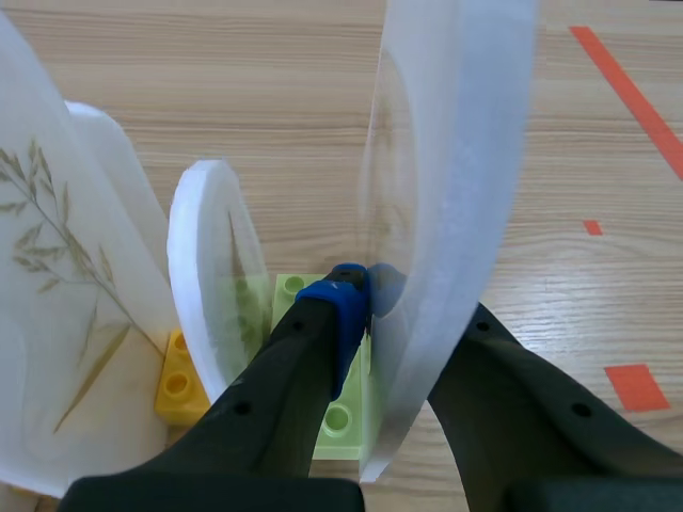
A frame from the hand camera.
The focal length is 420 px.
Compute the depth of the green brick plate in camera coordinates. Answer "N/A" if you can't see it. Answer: Roughly 14.6 centimetres.
